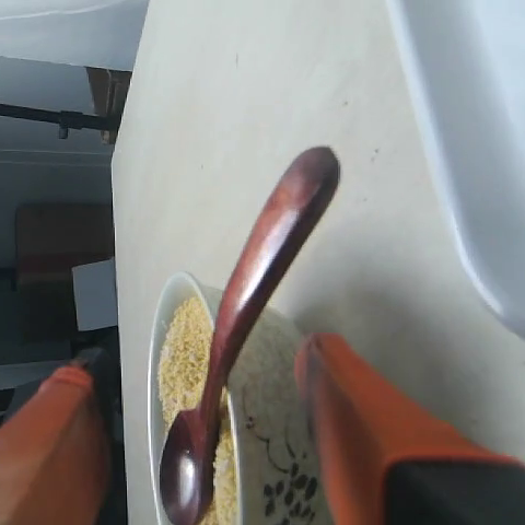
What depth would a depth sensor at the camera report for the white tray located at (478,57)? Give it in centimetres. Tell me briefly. Roughly 14.0 cm from the viewpoint.
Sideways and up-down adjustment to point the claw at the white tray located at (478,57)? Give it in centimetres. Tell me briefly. 7.0 cm to the right and 6.9 cm up.
